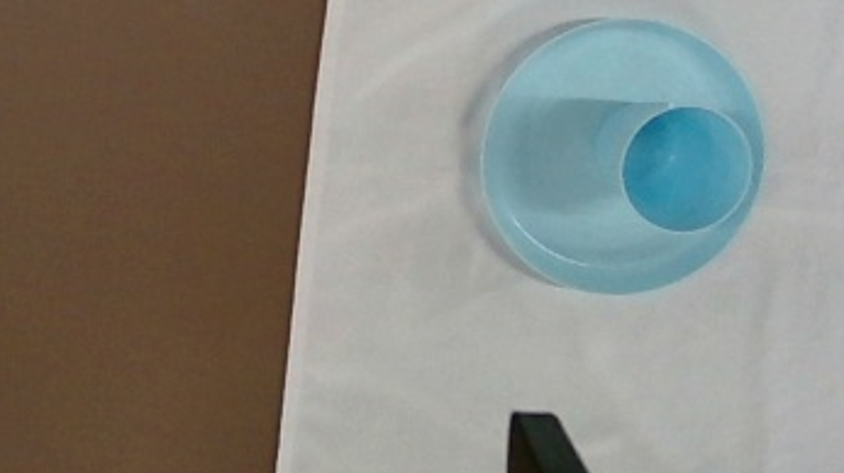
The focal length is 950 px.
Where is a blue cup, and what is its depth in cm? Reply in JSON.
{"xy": [691, 167], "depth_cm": 58.7}
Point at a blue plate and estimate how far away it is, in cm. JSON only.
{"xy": [554, 162], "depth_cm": 63.3}
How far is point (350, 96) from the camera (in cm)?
63.5
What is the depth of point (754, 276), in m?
0.644
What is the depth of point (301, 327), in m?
0.660
